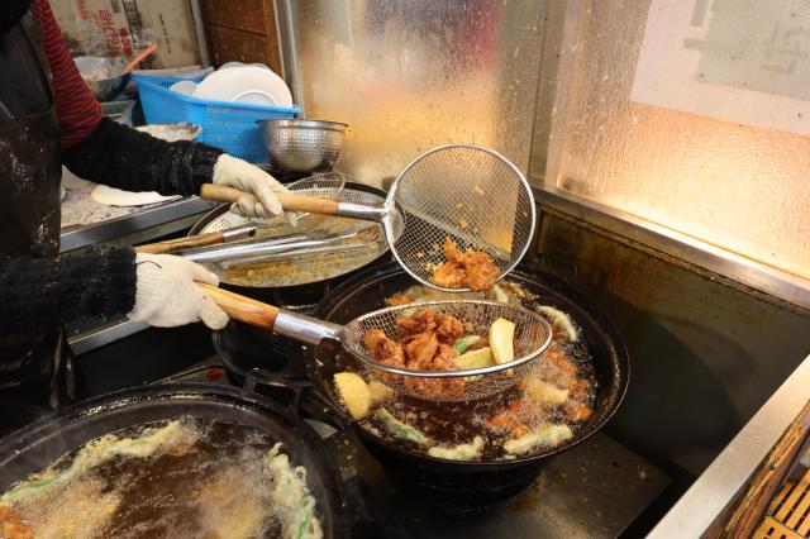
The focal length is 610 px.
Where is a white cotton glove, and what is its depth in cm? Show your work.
Location: (174, 292)
Opposite edges: (137, 275), (227, 319)
Size in pixels = √((227 - 137)² + (319 - 275)²) = 100 px
Actual size ≈ 11.6 cm
Distance from the camera = focal length × actual size / size in pixels = 610 × 11.6 / 100 = 70.8 cm
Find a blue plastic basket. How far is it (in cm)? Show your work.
Location: (210, 117)
Opposite edges: (138, 91), (261, 136)
Size in pixels = √((261 - 138)² + (136 - 91)²) = 131 px
Actual size ≈ 29.4 cm
Distance from the camera = focal length × actual size / size in pixels = 610 × 29.4 / 131 = 136.9 cm
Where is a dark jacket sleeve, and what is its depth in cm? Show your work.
Location: (141, 161)
Opposite edges: (65, 152), (213, 170)
Size in pixels = √((213 - 65)² + (170 - 152)²) = 149 px
Actual size ≈ 24.2 cm
Distance from the camera = focal length × actual size / size in pixels = 610 × 24.2 / 149 = 99.1 cm
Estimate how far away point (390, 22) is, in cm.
116.4
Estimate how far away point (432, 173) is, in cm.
109.0
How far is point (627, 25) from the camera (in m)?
0.82
